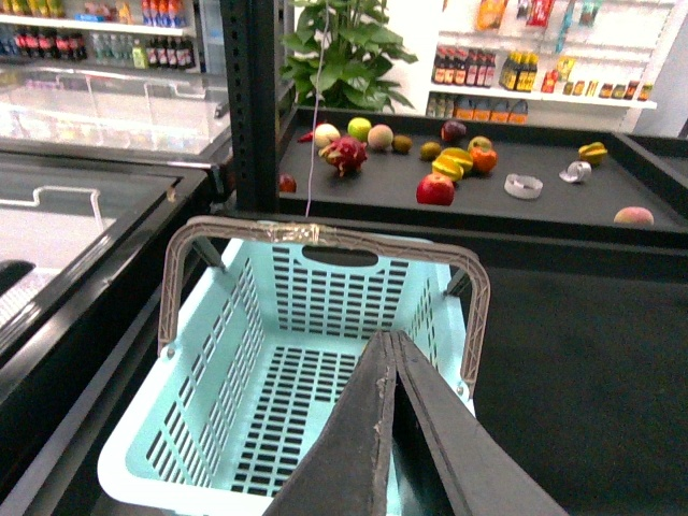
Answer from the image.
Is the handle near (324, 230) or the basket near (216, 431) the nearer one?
The handle.

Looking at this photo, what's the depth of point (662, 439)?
About 23.4 inches.

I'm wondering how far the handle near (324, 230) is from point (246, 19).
About 20.4 inches.

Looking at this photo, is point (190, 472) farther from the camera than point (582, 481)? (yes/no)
No.

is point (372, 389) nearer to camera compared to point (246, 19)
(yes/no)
Yes.

